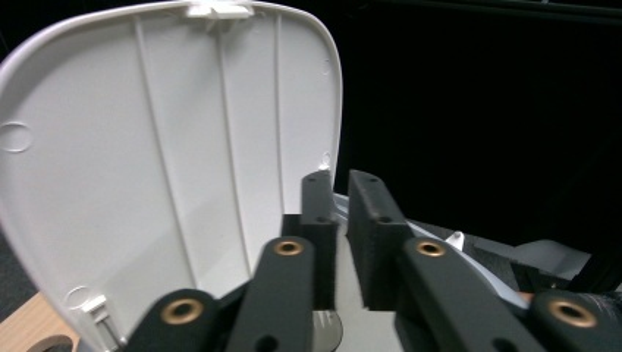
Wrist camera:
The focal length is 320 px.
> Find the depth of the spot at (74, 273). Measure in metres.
0.108 metres
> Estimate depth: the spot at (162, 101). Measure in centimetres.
11.7 centimetres
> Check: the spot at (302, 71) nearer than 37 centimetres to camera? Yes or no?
yes
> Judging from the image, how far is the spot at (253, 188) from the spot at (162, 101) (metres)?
0.068 metres
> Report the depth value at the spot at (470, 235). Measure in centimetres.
133.2 centimetres
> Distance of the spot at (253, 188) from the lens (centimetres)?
17.1 centimetres
